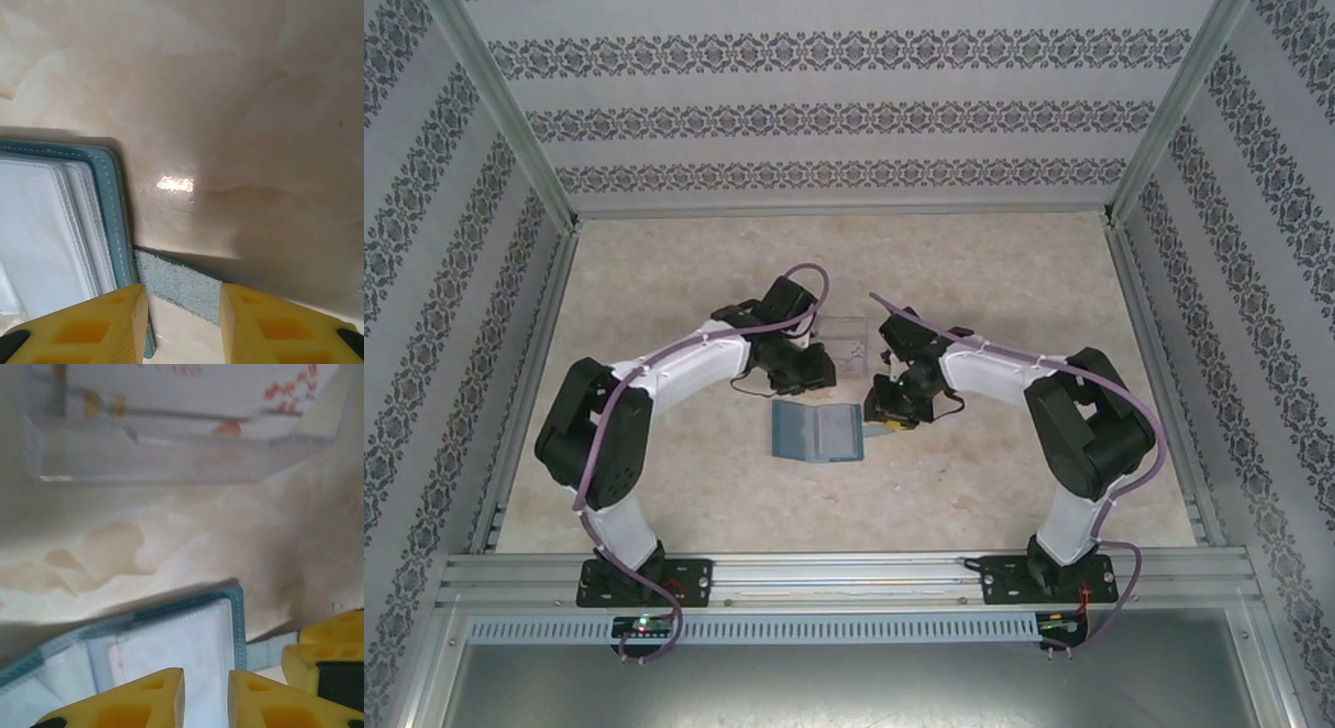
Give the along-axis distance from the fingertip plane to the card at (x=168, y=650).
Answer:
about 5.0 centimetres
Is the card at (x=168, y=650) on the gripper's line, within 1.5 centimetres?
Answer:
no
